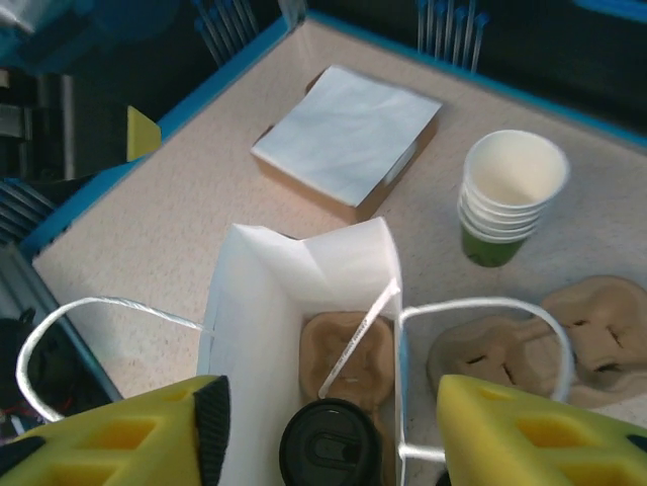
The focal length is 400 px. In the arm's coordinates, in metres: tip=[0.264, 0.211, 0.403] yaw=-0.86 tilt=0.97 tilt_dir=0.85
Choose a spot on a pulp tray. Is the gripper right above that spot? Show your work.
Pulp tray: pixel (329, 349)
Spot straight below the gripper: (399, 448)
Offset right in the image ≈ -0.074 m
Offset up in the image ≈ 0.107 m
Image right, in the arm's axes = (cos(yaw), sin(yaw)) = (cos(-0.86), sin(-0.86)) = (0.652, -0.758)
Image up, in the arm's axes = (-sin(yaw), cos(yaw)) = (0.758, 0.652)
Move = offset right * image right + offset up * image up = -0.074 * (0.652, -0.758) + 0.107 * (0.758, 0.652) = (0.033, 0.126) m
Target = tip + move = (0.264, 0.211) + (0.033, 0.126) = (0.297, 0.337) m
Distance to move = sqrt(0.033^2 + 0.126^2) = 0.130 m
Lined up (within 0.02 m)? 0.130 >= 0.02, so no
